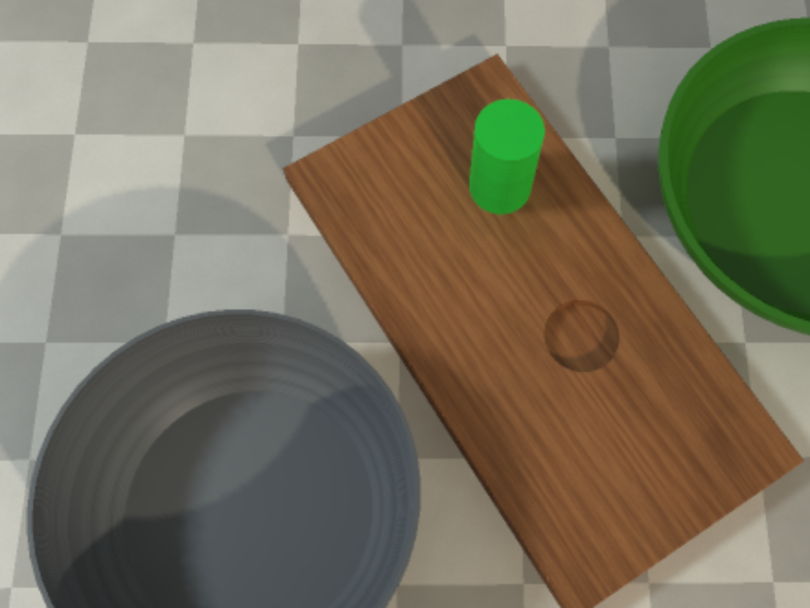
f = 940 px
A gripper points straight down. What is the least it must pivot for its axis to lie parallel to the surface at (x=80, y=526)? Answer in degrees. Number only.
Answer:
27
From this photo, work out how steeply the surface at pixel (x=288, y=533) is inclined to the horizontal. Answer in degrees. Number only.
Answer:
0
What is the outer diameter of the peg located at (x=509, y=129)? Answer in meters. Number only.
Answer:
0.023
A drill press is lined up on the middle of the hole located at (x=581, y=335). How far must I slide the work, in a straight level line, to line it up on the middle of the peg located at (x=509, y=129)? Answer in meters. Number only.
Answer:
0.065
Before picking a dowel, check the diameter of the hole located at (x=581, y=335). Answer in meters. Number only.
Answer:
0.027
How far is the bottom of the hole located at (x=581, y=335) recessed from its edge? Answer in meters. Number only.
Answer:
0.005
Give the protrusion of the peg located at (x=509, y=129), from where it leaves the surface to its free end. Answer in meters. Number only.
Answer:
0.042
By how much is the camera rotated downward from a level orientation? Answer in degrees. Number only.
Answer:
70
